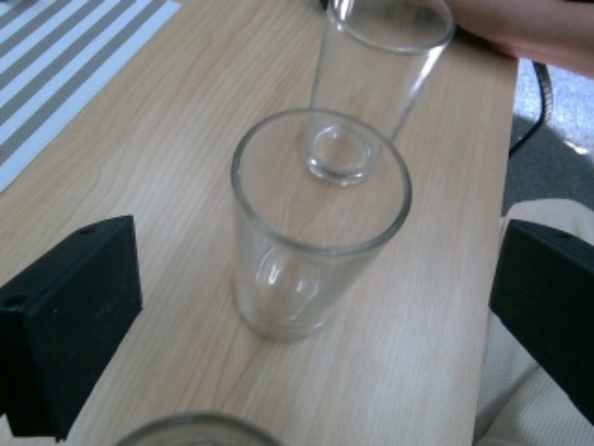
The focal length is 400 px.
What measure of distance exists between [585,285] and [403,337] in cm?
16.5

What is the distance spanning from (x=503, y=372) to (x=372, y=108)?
193mm

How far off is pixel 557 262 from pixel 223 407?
0.17 m

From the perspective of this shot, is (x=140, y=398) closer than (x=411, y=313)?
Yes

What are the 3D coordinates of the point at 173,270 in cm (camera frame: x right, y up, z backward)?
(-7.1, -2.7, -22.9)

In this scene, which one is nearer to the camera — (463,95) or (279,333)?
(279,333)

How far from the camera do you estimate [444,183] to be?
0.29 m

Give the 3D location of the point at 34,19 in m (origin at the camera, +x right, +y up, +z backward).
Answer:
(-0.216, 0.167, -0.319)

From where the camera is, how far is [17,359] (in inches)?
2.35

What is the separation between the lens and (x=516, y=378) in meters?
0.27

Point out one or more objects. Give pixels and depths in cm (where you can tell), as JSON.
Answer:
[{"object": "striped placemat", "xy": [4, 103], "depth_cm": 27.2}, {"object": "clear glass", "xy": [316, 223]}]

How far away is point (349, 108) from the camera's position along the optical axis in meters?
0.22

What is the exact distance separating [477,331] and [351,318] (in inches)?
2.95

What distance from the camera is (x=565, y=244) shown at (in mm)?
83

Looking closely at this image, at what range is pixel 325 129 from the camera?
0.16 metres

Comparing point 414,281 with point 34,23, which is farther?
point 34,23

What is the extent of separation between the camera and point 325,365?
216 mm

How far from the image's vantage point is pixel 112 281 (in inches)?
3.24
